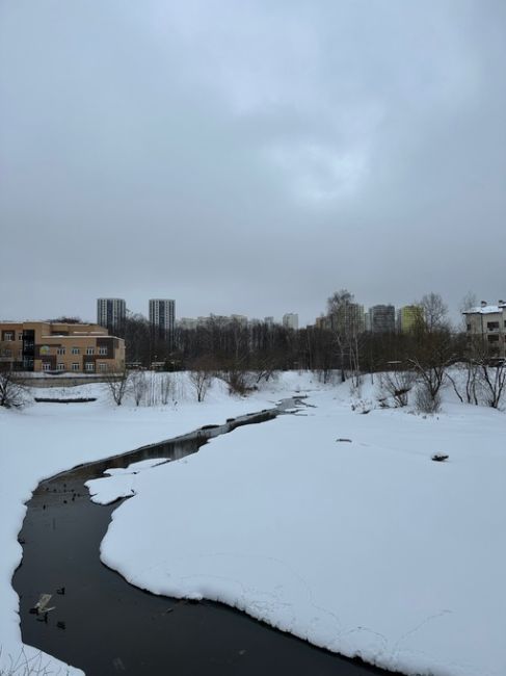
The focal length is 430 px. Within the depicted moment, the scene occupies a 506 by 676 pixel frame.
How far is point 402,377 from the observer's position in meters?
34.4

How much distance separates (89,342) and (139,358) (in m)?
21.4

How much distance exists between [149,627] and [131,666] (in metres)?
0.88

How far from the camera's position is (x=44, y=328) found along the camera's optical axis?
58.2 meters

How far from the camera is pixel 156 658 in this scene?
6.05 metres

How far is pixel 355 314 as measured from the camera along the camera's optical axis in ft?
171

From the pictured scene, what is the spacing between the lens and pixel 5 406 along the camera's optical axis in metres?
29.6

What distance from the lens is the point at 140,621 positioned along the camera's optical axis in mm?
6945

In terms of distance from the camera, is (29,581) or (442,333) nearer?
(29,581)

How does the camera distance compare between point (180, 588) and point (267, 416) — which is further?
point (267, 416)

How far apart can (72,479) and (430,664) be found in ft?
45.3

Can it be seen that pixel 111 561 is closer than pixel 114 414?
Yes

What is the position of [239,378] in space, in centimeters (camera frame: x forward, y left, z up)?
(4953, 155, -458)

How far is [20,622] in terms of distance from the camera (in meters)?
6.88

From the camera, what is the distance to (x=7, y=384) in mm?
29750

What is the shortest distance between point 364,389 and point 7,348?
45.3m

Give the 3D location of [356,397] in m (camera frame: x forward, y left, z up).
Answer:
(40.38, -9.70, -5.58)

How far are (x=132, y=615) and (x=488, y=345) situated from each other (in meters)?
31.1

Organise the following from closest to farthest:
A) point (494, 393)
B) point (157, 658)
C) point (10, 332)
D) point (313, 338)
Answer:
1. point (157, 658)
2. point (494, 393)
3. point (10, 332)
4. point (313, 338)

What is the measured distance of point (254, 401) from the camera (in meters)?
45.2

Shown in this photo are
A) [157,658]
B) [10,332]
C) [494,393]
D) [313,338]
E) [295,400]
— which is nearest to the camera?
[157,658]

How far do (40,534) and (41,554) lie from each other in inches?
54.4

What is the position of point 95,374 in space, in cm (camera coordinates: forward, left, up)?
(5241, 1914, -447)
